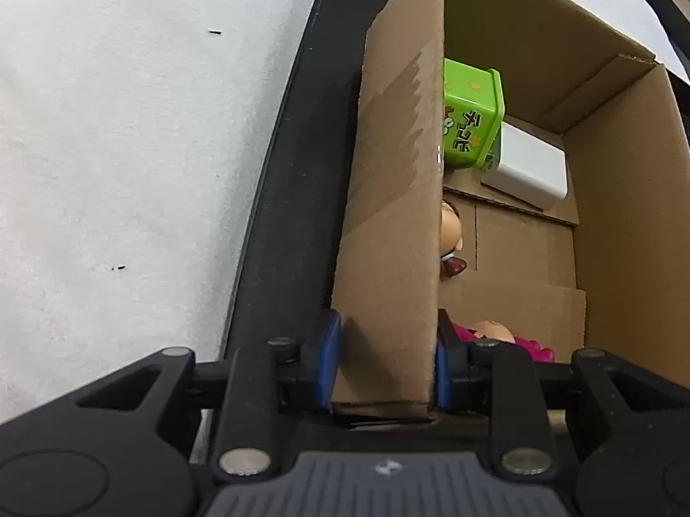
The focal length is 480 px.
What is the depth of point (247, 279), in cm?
19.6
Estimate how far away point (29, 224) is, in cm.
16.6
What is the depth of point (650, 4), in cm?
58.8
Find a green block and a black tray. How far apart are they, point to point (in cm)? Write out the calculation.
Green block: at (473, 93), depth ≈ 21.5 cm
Black tray: at (286, 271), depth ≈ 20.5 cm
Offset in the image plane ≈ 11.6 cm
Depth offset = 21.5 - 20.5 = 1.0 cm
Straight-line distance = √(offset in the image plane² + depth offset²) = √(11.6² + 1.0²) = 11.6 cm
